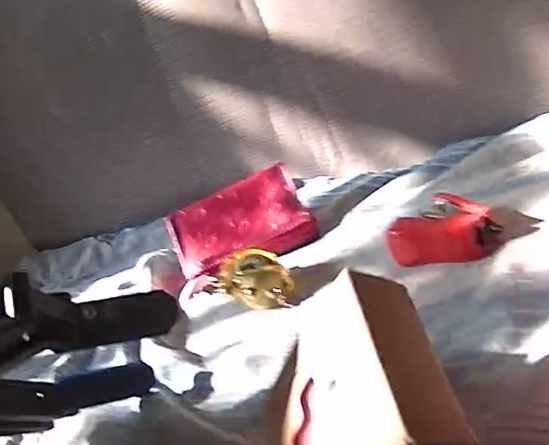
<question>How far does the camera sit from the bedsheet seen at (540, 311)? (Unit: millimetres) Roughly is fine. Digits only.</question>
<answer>220</answer>
